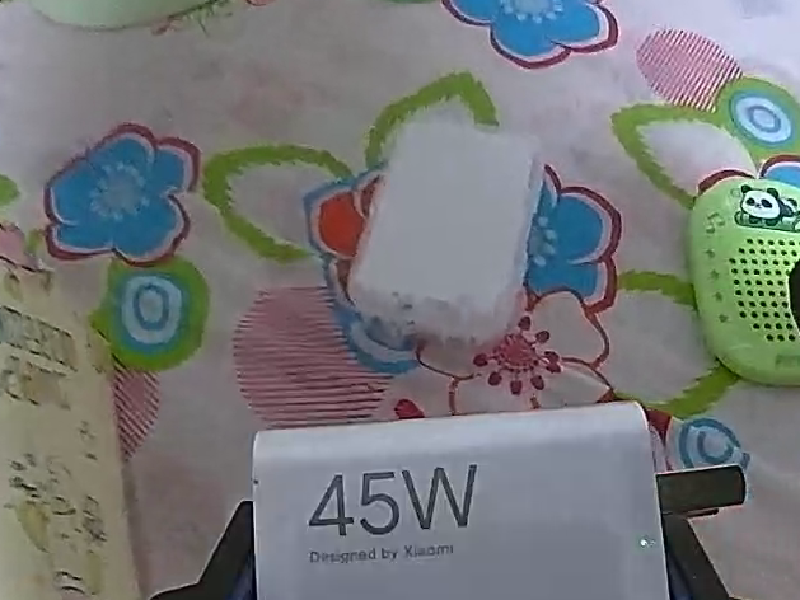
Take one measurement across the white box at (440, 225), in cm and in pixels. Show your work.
Real size: about 5.9 cm
Opposite edges: (372, 203), (527, 253)
Size in pixels = sqrt((527 - 372)^2 + (253 - 203)^2) = 163 px
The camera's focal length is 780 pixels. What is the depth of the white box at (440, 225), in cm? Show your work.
Distance from the camera = focal length * real size / size in pixels = 780 * 5.9 / 163 = 28.2 cm
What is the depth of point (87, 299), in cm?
29.3
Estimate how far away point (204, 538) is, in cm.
25.2
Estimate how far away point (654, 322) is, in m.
0.290
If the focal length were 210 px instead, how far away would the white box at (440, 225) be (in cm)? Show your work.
Distance from the camera = focal length * real size / size in pixels = 210 * 5.9 / 163 = 7.6 cm
